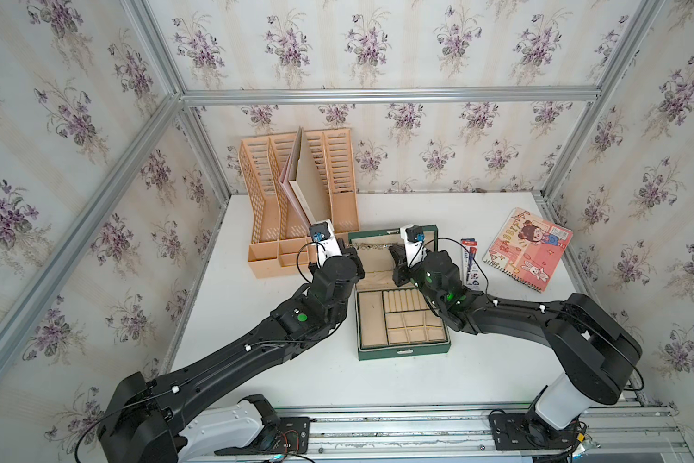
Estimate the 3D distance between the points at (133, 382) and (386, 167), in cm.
93.1
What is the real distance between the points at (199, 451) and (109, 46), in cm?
82.0
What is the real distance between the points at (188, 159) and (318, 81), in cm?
47.5
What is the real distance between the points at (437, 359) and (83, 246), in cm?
78.8
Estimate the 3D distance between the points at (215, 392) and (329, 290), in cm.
20.3
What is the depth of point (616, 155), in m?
0.96
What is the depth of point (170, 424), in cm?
40.1
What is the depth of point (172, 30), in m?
0.84
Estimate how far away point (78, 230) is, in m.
0.62
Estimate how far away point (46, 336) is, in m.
0.59
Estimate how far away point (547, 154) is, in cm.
116.5
